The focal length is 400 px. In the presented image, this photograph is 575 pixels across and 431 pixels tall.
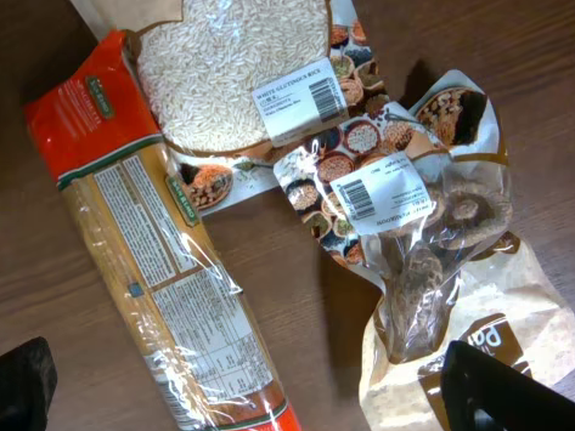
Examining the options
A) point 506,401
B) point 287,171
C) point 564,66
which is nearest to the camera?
point 506,401

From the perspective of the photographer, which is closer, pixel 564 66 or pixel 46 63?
pixel 46 63

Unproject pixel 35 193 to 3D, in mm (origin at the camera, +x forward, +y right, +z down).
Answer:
(262, -178, -16)

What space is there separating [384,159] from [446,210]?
0.170 feet

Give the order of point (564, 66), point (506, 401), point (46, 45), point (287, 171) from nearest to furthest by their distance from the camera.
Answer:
point (506, 401), point (287, 171), point (46, 45), point (564, 66)

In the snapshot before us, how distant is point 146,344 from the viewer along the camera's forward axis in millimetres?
240

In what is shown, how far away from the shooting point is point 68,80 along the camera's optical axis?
20.1cm

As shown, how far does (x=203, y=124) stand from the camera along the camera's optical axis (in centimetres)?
23.6

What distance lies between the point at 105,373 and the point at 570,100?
37.6cm

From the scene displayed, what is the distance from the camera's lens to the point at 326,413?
11.55 inches

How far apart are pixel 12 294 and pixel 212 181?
0.17 m

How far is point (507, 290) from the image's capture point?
26.4cm

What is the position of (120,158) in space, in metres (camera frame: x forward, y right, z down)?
(0.213, -0.094, -0.032)

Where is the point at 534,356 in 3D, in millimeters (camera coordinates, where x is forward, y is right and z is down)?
(276, 163, 94)

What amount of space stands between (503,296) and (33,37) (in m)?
0.35

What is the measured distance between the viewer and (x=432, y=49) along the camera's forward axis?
0.882 ft

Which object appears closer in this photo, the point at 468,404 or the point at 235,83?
the point at 468,404

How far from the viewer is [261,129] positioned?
239mm

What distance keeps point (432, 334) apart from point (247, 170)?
154 millimetres

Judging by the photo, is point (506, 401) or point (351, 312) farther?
point (351, 312)

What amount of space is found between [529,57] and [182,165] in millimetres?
238

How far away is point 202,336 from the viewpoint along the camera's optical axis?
233 millimetres

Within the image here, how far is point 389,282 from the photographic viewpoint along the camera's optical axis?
0.788ft
